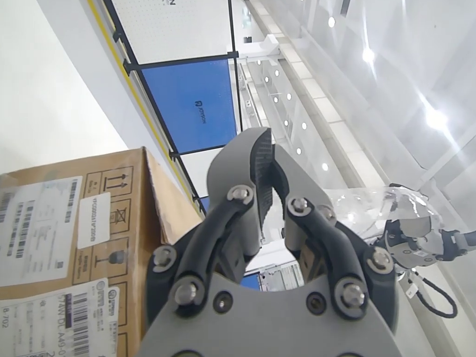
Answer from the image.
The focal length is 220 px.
- sensor-to-cardboard box located at 60,254 distance: 0.18 meters
- true width of the blue panel located at 188,106: 0.94 meters
- 3D dist the blue panel located at 188,106 to the cardboard box located at 60,254: 2.78 meters
- depth to the blue panel located at 188,106: 2.76 meters
